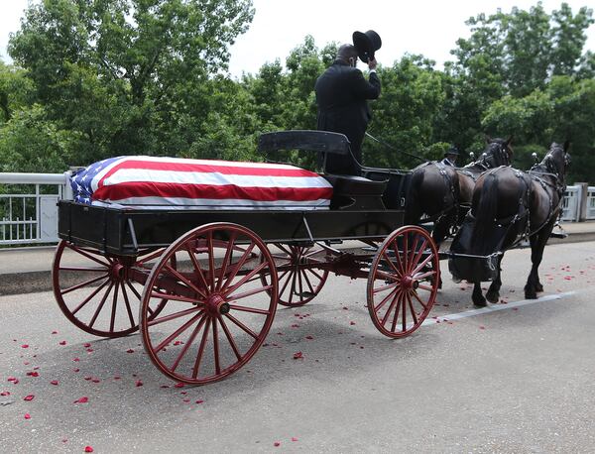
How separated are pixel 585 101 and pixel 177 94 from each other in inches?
795

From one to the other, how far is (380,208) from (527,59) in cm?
3224

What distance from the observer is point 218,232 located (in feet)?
13.5

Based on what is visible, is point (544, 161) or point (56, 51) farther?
point (56, 51)

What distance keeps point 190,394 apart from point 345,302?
318 cm

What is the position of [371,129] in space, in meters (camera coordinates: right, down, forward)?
(2.78, -3.68, 21.19)

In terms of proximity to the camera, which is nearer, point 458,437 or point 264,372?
point 458,437

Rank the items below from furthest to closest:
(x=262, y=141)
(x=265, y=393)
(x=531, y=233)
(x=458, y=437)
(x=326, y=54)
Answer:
(x=326, y=54)
(x=531, y=233)
(x=262, y=141)
(x=265, y=393)
(x=458, y=437)

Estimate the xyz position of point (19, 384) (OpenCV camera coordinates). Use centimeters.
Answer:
(-196, 111, 397)

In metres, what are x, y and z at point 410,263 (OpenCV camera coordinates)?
(1.08, 0.35, 5.38)

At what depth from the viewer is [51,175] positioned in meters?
8.52

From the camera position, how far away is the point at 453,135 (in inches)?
1082

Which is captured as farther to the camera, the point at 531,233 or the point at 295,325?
the point at 531,233

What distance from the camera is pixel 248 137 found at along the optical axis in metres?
18.4

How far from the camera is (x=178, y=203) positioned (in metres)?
3.99

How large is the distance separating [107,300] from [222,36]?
12.8m

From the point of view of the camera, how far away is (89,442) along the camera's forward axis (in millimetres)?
3139

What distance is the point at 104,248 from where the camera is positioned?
3.87 m

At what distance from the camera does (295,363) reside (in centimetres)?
456

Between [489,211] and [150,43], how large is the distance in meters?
12.1

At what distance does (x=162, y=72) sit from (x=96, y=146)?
9.40 ft

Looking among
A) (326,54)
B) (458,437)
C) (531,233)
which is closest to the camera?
(458,437)

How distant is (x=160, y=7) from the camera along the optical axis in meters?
16.2
